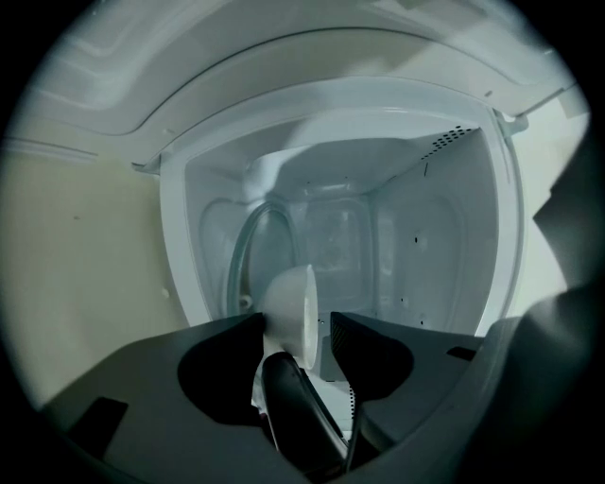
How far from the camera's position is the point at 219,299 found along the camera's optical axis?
0.084 metres

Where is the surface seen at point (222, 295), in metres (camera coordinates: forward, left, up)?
(0.087, 0.054, -0.037)

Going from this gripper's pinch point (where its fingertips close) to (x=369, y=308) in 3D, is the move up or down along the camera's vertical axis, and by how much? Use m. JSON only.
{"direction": "down", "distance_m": 0.103}

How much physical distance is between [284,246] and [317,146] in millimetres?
154

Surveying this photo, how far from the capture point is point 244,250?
0.119 meters

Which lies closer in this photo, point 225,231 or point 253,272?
point 225,231

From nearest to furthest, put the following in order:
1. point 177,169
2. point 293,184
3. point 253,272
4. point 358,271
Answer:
point 177,169 → point 253,272 → point 293,184 → point 358,271

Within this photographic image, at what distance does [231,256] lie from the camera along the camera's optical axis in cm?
10.2

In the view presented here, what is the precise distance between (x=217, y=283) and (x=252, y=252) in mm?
51

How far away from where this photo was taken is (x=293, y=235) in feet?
0.905

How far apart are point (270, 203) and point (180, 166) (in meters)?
0.121

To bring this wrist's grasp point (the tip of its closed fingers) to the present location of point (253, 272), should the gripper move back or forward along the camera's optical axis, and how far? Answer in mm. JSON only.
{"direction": "forward", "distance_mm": 21}

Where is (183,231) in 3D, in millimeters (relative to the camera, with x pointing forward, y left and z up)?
(70, 69, 6)

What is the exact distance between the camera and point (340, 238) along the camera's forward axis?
11.49 inches

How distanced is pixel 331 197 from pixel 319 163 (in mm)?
134

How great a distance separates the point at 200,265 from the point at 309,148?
0.405ft

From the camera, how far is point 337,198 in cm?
27.9

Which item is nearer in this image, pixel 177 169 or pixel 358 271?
pixel 177 169

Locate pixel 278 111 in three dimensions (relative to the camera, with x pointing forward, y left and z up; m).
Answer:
(0.047, 0.010, 0.055)

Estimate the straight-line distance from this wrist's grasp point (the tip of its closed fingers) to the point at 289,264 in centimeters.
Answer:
14.2

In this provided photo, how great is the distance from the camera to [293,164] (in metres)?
0.141

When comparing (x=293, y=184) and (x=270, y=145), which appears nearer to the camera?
(x=270, y=145)

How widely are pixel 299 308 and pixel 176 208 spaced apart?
10.1 cm

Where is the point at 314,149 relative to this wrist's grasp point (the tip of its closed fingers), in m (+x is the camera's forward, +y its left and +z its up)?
(0.004, -0.003, 0.136)

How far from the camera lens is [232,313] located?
0.092 meters

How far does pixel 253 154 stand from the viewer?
79 mm

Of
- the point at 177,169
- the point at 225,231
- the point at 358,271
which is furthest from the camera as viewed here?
the point at 358,271
